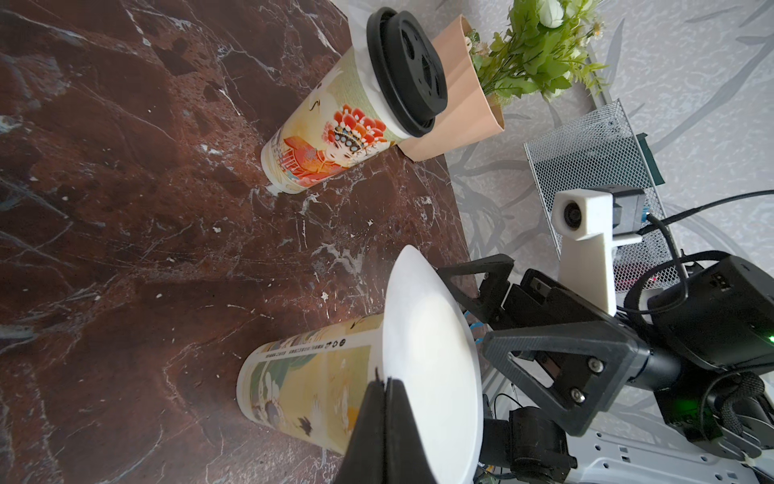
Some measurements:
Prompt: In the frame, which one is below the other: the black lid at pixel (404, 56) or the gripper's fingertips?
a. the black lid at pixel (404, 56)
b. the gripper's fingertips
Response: b. the gripper's fingertips

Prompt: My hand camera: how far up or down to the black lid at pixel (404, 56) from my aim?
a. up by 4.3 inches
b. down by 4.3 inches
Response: a. up by 4.3 inches

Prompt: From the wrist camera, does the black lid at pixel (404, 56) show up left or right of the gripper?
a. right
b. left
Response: a. right

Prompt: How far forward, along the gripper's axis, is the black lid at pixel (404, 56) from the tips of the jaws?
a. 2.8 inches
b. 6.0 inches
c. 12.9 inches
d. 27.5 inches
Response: b. 6.0 inches

